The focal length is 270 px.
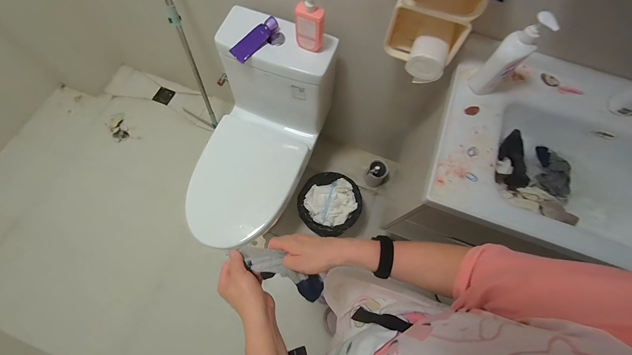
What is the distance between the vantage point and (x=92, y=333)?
49.20 inches

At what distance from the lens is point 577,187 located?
0.772 meters

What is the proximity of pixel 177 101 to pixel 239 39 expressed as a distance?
988 millimetres

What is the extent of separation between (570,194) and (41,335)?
2150 millimetres

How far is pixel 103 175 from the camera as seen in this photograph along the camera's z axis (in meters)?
1.440

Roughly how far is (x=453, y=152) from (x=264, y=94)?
2.283 feet

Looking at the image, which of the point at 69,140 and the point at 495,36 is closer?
the point at 495,36

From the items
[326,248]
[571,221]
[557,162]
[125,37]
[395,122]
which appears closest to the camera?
[326,248]

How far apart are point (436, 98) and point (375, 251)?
2.657 ft

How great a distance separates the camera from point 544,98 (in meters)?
0.742

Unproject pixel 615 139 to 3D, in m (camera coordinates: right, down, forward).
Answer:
(0.842, -0.106, 0.752)

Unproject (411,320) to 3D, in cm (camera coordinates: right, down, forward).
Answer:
(16.3, 24.5, 45.6)

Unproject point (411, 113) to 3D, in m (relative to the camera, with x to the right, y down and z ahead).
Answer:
(0.408, -0.276, 1.143)

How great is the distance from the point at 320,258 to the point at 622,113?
940 millimetres

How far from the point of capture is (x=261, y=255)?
46.6 cm

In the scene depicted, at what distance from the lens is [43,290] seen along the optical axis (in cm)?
126.3

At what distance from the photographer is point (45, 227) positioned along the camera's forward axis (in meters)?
1.319

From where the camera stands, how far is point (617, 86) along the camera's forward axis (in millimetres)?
701

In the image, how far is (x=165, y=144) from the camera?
5.067ft

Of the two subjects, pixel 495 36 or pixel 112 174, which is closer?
pixel 495 36

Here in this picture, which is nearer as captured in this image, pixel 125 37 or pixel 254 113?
pixel 254 113

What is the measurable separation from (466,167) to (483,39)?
0.386m

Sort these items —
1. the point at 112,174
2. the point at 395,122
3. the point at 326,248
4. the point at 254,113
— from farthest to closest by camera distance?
the point at 112,174 > the point at 395,122 > the point at 254,113 > the point at 326,248
